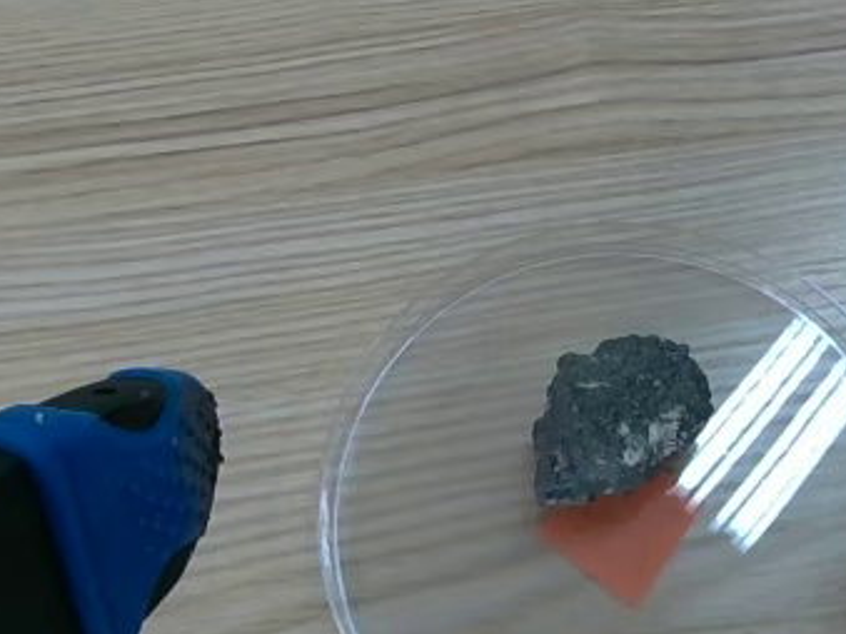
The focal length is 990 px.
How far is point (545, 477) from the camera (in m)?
0.15
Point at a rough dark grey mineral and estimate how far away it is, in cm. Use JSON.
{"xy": [627, 403], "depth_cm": 15.6}
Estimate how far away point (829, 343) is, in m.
0.17
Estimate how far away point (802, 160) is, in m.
0.18
